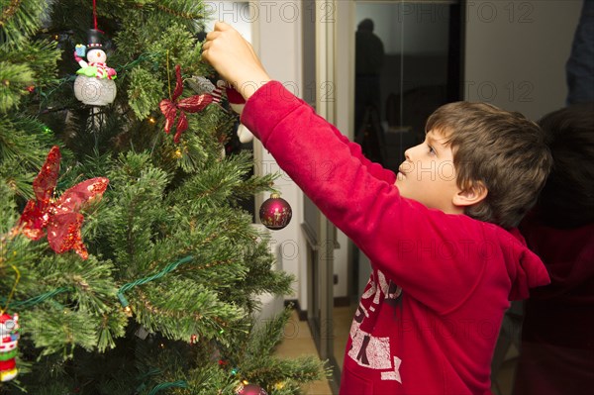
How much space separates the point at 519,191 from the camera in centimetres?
92

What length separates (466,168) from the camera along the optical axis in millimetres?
897

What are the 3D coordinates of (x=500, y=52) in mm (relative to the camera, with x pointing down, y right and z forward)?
(-328, 462, 1219)

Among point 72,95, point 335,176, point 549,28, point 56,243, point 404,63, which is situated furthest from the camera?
point 404,63

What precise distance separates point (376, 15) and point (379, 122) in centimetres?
34

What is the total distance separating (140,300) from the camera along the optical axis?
0.68 metres

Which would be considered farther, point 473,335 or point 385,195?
point 473,335

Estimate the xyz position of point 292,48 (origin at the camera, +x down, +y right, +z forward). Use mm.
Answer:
(-793, -24, 2848)

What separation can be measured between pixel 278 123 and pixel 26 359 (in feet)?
1.75

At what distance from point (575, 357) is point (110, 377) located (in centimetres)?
102

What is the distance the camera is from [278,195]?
3.63 feet

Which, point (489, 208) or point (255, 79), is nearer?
point (255, 79)

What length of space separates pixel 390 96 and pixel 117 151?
101 cm

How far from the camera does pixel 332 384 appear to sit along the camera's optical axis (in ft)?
7.43

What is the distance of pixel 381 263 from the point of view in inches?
31.0

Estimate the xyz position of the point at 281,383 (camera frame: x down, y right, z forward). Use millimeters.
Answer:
(339, -28, 979)

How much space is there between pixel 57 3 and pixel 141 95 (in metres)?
0.27

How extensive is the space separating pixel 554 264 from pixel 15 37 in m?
1.15

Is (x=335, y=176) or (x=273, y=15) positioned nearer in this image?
(x=335, y=176)

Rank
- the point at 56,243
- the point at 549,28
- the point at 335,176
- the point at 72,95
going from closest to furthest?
the point at 56,243, the point at 335,176, the point at 72,95, the point at 549,28

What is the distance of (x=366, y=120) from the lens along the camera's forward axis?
1883 mm

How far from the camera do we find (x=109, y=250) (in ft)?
2.60

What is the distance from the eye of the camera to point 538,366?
1378mm
